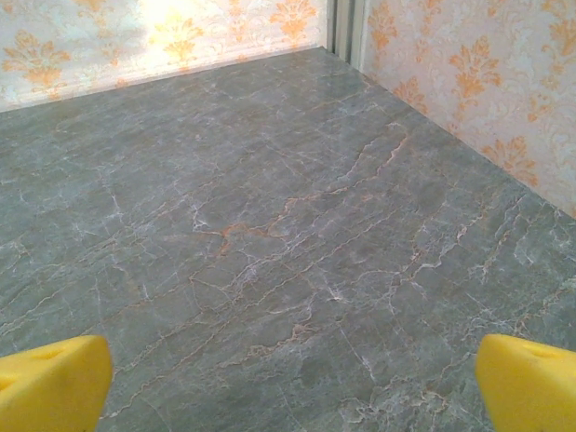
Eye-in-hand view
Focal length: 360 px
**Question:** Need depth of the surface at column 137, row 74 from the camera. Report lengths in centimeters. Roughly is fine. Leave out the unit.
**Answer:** 41

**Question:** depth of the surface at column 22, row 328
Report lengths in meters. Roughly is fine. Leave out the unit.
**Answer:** 0.19

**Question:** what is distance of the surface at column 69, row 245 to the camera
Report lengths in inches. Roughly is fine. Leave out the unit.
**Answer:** 9

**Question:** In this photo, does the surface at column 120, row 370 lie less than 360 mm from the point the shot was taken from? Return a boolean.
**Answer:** True

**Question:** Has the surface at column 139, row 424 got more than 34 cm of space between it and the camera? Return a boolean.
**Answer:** False

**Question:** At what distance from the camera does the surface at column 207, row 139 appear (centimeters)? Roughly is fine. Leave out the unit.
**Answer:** 32

